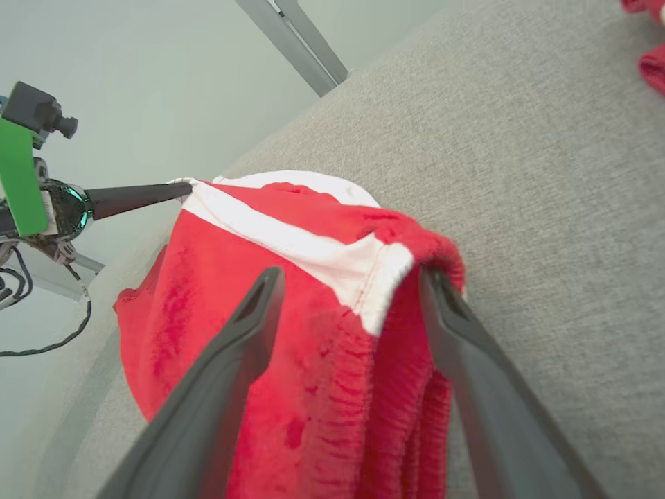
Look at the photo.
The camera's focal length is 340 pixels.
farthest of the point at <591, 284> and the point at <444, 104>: point at <444, 104>
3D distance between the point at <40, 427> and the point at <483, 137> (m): 0.52
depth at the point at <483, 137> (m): 0.16
